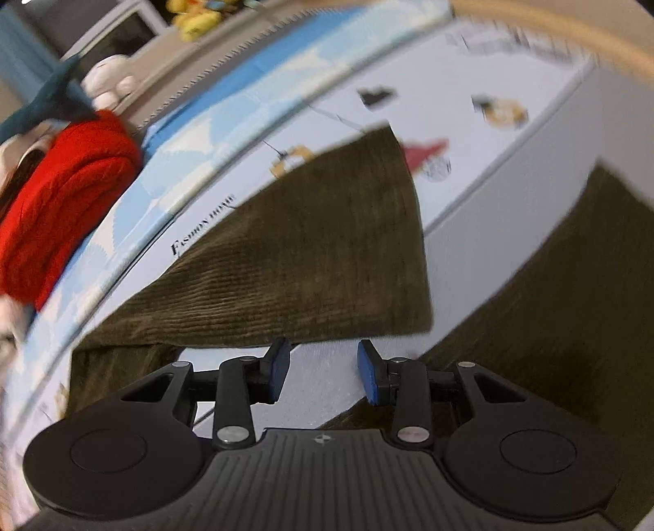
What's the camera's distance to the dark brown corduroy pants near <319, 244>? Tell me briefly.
The camera is 295 mm from the dark brown corduroy pants near <319, 244>.

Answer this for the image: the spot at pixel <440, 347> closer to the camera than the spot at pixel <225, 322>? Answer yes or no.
yes

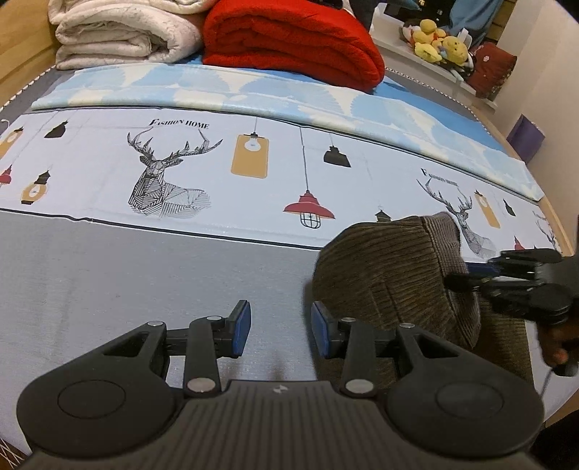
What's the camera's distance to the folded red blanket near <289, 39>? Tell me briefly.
The camera is 607 mm from the folded red blanket near <289, 39>.

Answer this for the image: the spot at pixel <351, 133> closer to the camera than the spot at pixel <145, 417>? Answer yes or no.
no

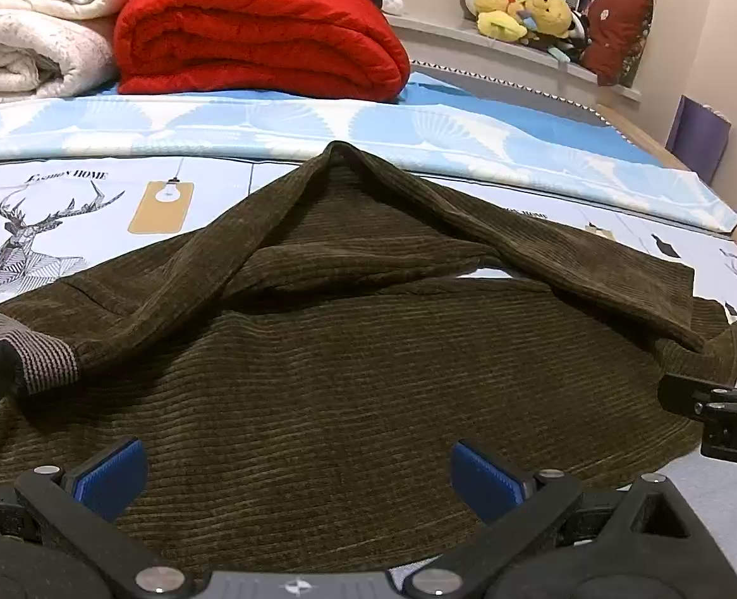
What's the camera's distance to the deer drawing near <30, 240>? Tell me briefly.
The camera is 413 mm from the deer drawing near <30, 240>.

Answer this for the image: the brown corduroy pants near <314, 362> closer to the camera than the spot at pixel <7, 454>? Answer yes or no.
no

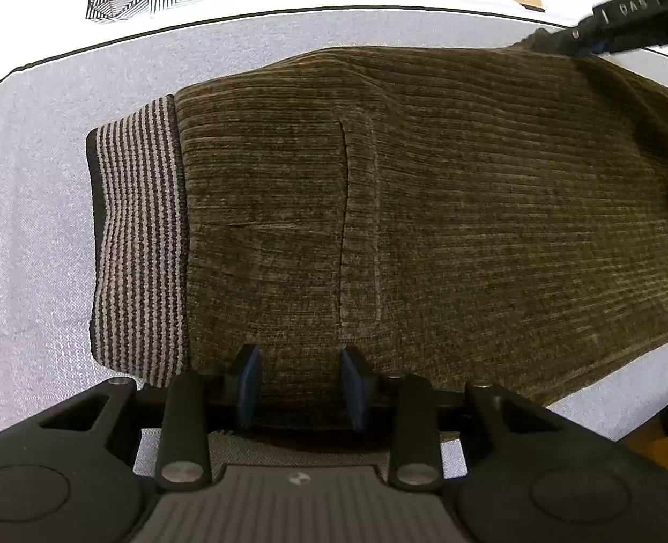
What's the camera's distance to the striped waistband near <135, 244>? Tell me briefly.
The camera is 130 mm from the striped waistband near <135, 244>.

